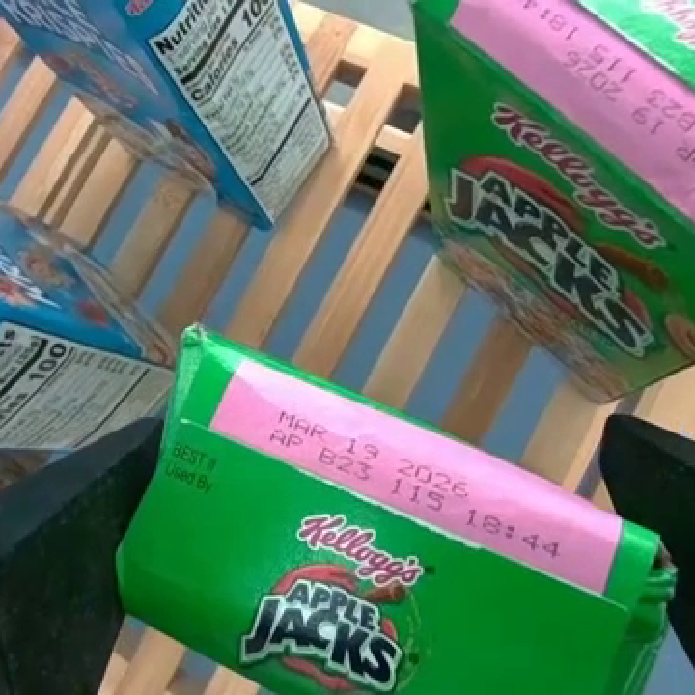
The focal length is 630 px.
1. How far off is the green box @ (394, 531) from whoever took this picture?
8.0 centimetres
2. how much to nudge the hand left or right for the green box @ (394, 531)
0.3 centimetres to the left
